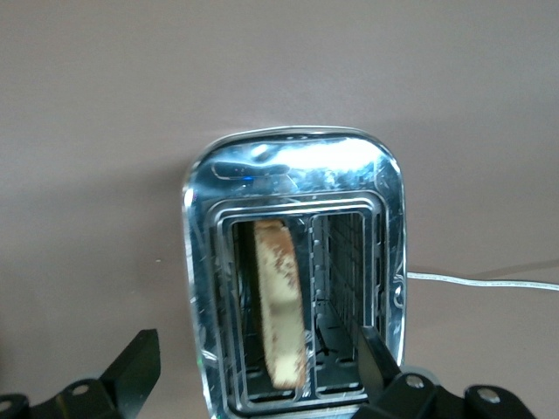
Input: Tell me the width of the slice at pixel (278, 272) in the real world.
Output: Around 2.8cm across.
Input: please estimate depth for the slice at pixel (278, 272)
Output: Maybe 21.9cm.
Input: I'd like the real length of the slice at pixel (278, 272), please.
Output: around 12.1cm
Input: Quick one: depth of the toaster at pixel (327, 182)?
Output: Estimated at 22.0cm.
